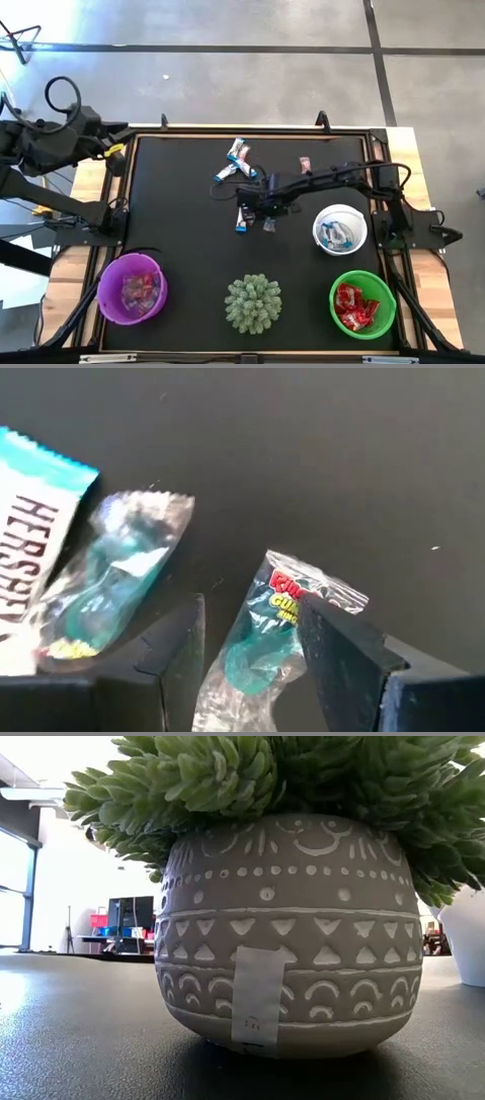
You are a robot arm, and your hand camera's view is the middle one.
For the TCP to reach the white-and-blue bar at pixel (17, 591), what translation is needed in the TCP frame (inches)? No need to be exact. Answer in a sentence. Shift 3 in to the left, 0 in up and 0 in forward.
